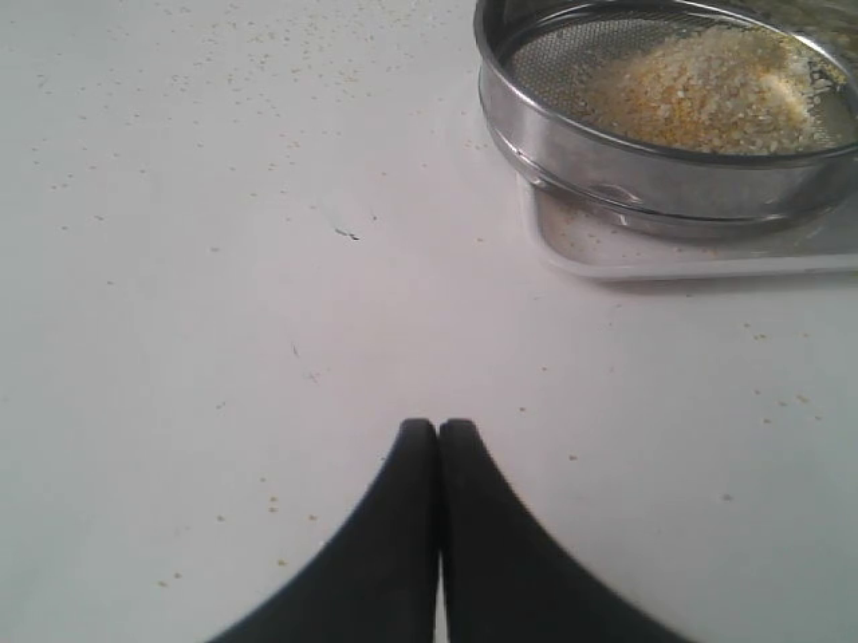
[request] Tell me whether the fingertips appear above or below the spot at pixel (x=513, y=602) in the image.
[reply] Above.
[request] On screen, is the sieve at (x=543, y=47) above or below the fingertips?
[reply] Above.
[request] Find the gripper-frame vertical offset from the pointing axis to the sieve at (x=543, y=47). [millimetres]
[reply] 70 mm up.
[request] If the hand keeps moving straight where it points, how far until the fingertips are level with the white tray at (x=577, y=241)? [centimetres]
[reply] About 19 cm.
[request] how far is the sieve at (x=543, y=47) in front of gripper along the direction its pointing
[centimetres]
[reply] About 31 cm.
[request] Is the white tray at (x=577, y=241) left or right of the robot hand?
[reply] Right.
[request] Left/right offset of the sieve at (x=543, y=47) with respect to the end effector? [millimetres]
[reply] 65 mm to the right.
